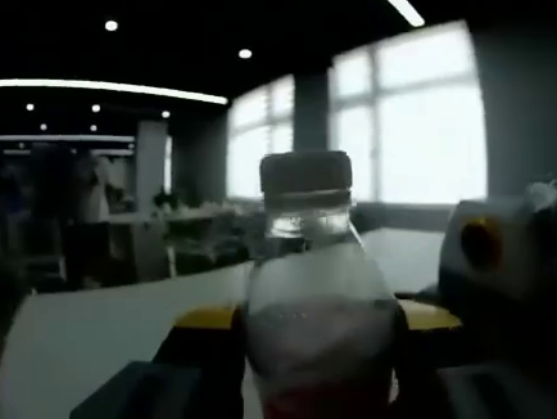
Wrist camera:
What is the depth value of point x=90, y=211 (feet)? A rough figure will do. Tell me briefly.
The estimated depth of point x=90, y=211 from the camera is 7 ft.
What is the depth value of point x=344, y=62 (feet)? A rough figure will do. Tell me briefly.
The estimated depth of point x=344, y=62 from the camera is 9 ft.
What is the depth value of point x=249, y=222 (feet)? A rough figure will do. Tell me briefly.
The estimated depth of point x=249, y=222 from the camera is 10 ft.
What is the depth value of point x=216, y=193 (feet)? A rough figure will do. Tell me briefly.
The estimated depth of point x=216, y=193 from the camera is 17 ft.
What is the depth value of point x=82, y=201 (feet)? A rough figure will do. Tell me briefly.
The estimated depth of point x=82, y=201 from the camera is 7 ft.
